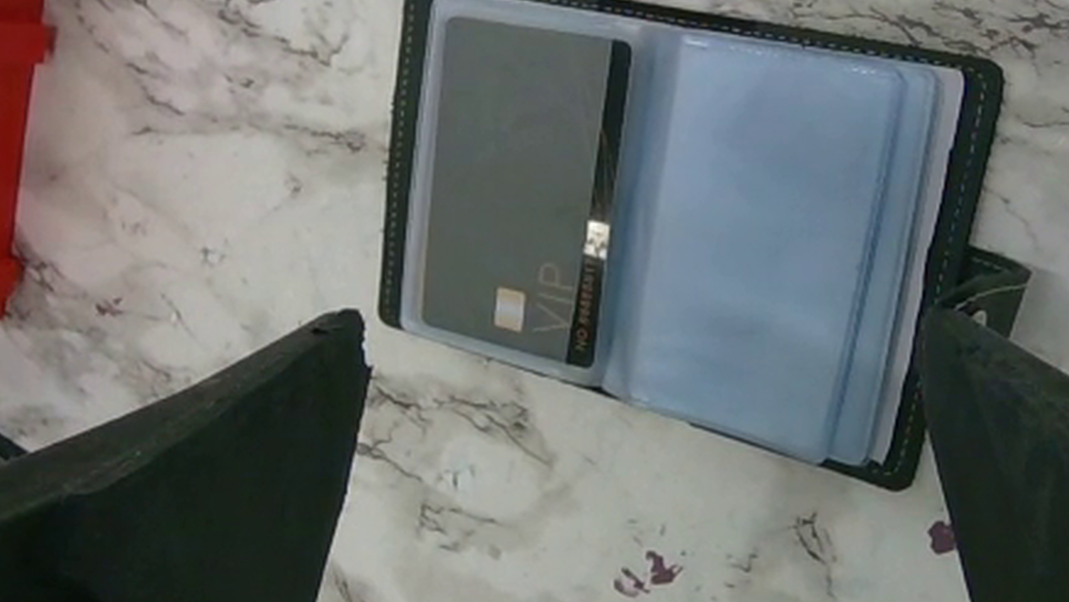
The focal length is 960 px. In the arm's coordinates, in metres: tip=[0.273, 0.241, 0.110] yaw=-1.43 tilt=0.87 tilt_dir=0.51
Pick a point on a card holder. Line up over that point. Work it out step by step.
Card holder: pixel (769, 228)
Where the gripper would land: (797, 264)
Gap right in the image ≈ -0.007 m
Gap up in the image ≈ 0.009 m
Image right, in the arm's axes = (cos(yaw), sin(yaw)) = (cos(-1.43), sin(-1.43)) = (0.140, -0.990)
Image up, in the arm's axes = (-sin(yaw), cos(yaw)) = (0.990, 0.140)
Move = gap right × image right + gap up × image up = -0.007 × (0.140, -0.990) + 0.009 × (0.990, 0.140) = (0.008, 0.008) m
New position = tip + move = (0.273, 0.241) + (0.008, 0.008) = (0.281, 0.249) m
Distance to move = √(0.008² + 0.008²) = 0.011 m
Lined up already (within 0.02 m)? 0.011 < 0.02, so yes
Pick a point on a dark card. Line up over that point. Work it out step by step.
Dark card: pixel (522, 192)
Where the gripper would land: (797, 264)
Gap right in the image ≈ -0.073 m
Gap up in the image ≈ 0.016 m
Image right, in the arm's axes = (cos(yaw), sin(yaw)) = (cos(-1.43), sin(-1.43)) = (0.140, -0.990)
Image up, in the arm's axes = (-sin(yaw), cos(yaw)) = (0.990, 0.140)
Move = gap right × image right + gap up × image up = -0.073 × (0.140, -0.990) + 0.016 × (0.990, 0.140) = (0.006, 0.075) m
New position = tip + move = (0.273, 0.241) + (0.006, 0.075) = (0.279, 0.316) m
Distance to move = √(0.006² + 0.075²) = 0.075 m
Lined up already (within 0.02 m)? 0.075 ≥ 0.02, so no
